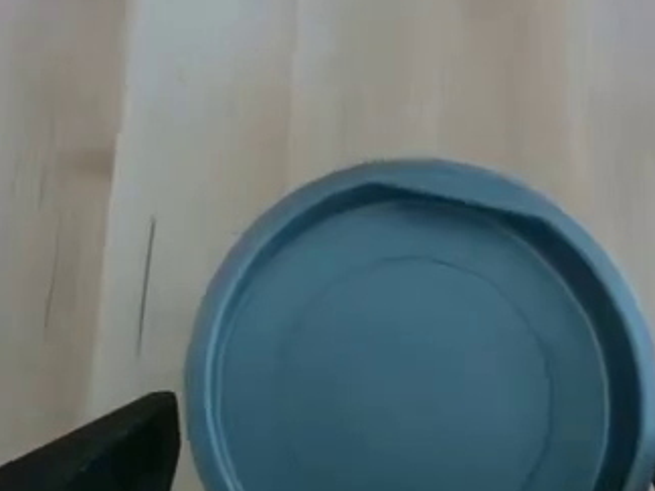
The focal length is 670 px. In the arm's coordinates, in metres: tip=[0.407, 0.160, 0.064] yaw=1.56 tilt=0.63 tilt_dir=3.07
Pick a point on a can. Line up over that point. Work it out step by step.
Can: pixel (425, 405)
Spot straight below the gripper: (426, 432)
Offset right in the picture ~ -0.002 m
Offset up in the picture ~ 0.002 m
Picture right, in the arm's axes = (cos(yaw), sin(yaw)) = (cos(1.56), sin(1.56)) = (0.011, 1.000)
Picture up, in the arm's axes = (-sin(yaw), cos(yaw)) = (-1.000, 0.011)
Move = offset right * picture right + offset up * picture up = -0.002 * (0.011, 1.000) + 0.002 * (-1.000, 0.011) = (-0.002, -0.002) m
Goal = tip + move = (0.407, 0.160) + (-0.002, -0.002) = (0.405, 0.158) m
Length of the move = sqrt((-0.002)**2 + (-0.002)**2) = 0.003 m
Lined up before the move (within 0.02 m)? 0.003 < 0.02, so yes
